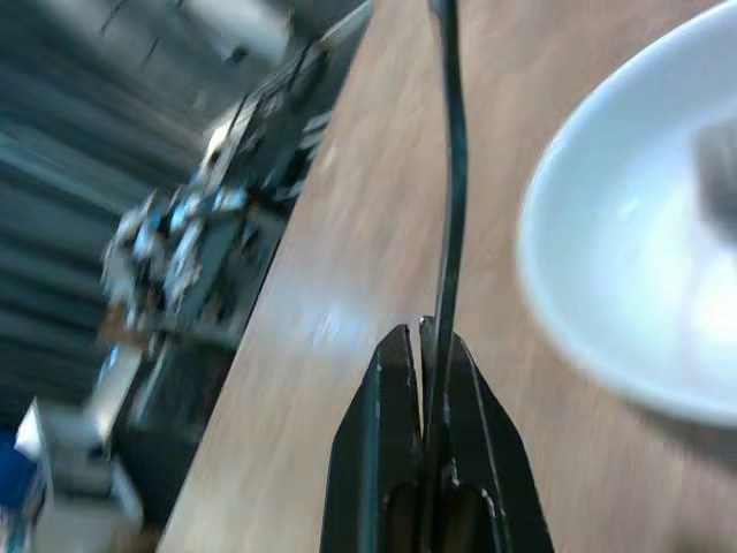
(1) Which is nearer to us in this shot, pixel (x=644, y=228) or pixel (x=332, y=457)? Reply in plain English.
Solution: When pixel (x=644, y=228) and pixel (x=332, y=457) are compared by distance to the camera, the closer is pixel (x=332, y=457).
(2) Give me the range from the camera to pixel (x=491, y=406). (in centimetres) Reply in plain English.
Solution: Pixel (x=491, y=406) lies at roughly 7.6cm from the camera.
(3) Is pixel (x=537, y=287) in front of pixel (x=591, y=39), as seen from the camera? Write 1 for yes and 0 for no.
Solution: 1
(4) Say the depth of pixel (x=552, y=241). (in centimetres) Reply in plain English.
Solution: Pixel (x=552, y=241) sits 17.1cm from the camera.
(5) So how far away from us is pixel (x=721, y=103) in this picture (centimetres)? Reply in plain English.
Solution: Pixel (x=721, y=103) lies at roughly 15.7cm from the camera.
